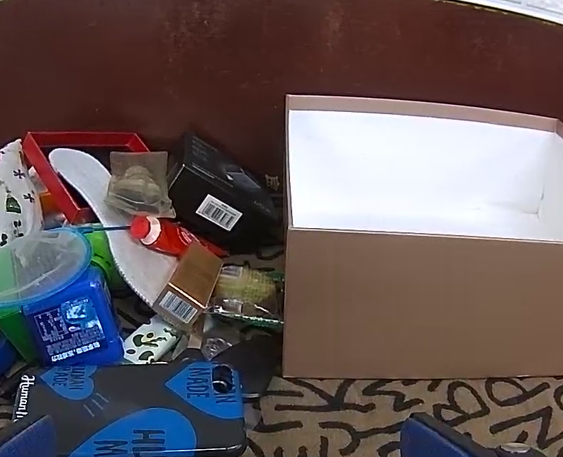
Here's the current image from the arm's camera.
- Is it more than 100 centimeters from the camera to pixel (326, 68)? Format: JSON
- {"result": false}
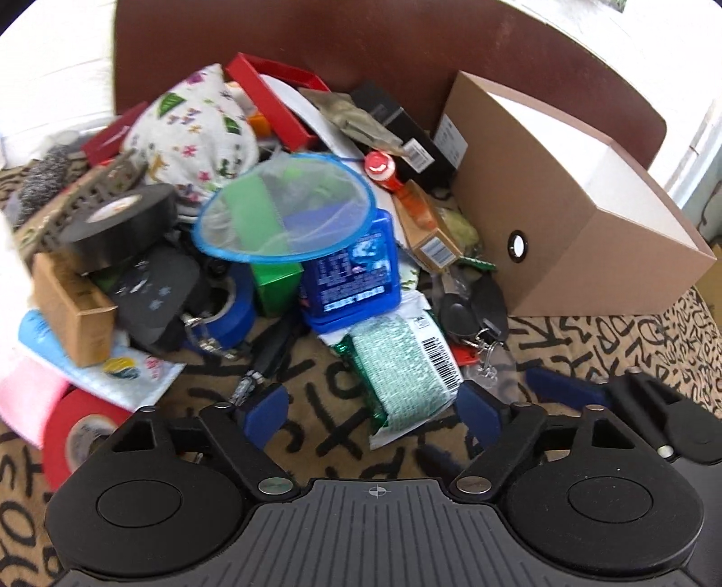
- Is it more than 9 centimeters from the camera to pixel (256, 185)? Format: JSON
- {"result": true}
